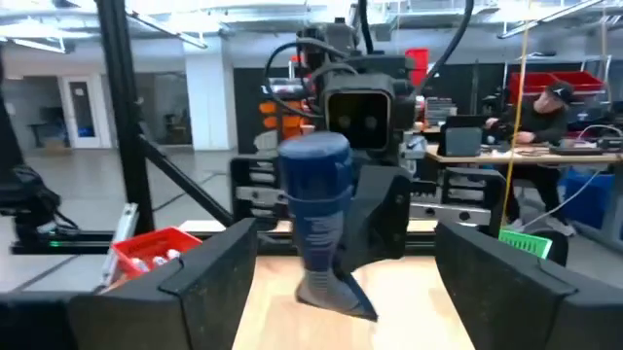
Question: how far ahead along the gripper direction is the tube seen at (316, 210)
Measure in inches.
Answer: 1.0 inches

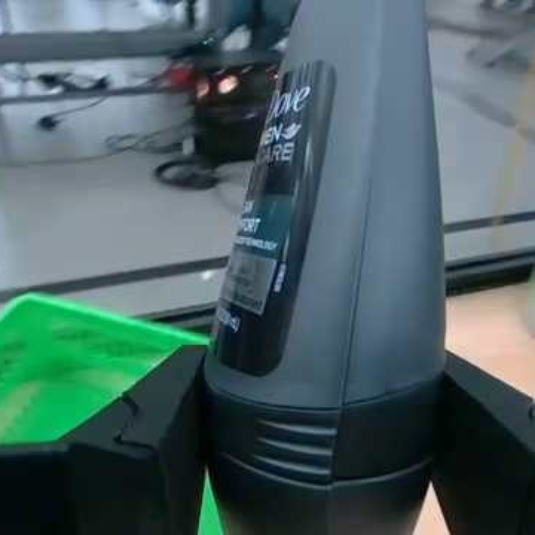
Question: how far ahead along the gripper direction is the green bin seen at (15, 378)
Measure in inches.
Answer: 5.0 inches

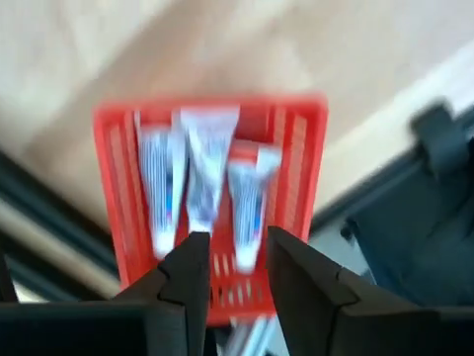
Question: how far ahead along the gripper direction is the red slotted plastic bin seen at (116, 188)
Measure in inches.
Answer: 2.9 inches

